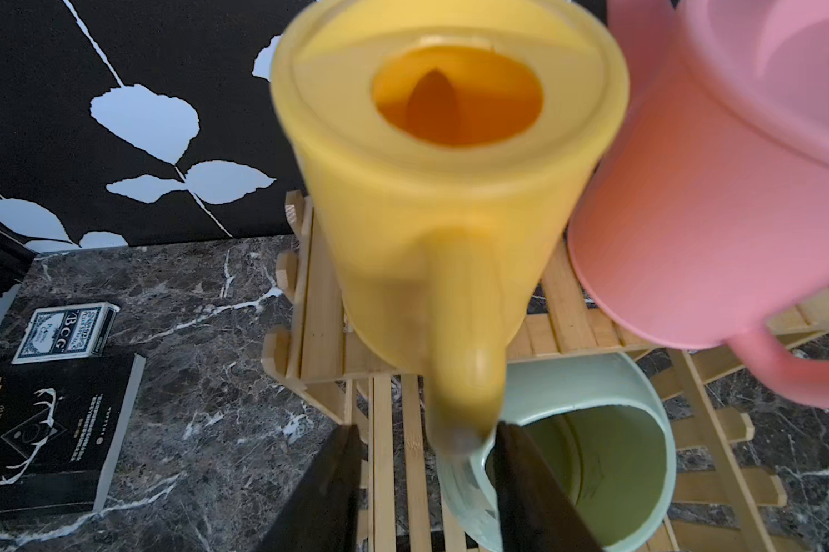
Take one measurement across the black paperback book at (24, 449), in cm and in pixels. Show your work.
Actual size ≈ 16.1 cm
Opposite edges: (17, 364), (31, 515)
Size in the image = sqrt((31 - 17)^2 + (515 - 364)^2) = 152 px
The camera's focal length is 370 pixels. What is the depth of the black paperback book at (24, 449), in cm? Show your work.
Distance from the camera = focal length * actual size / size in the image = 370 * 16.1 / 152 = 39.2 cm
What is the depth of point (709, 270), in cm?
13.1
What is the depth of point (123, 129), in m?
0.393
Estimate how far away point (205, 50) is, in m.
0.337
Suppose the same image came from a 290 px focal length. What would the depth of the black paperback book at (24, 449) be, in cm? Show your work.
Distance from the camera = focal length * actual size / size in the image = 290 * 16.1 / 152 = 30.7 cm
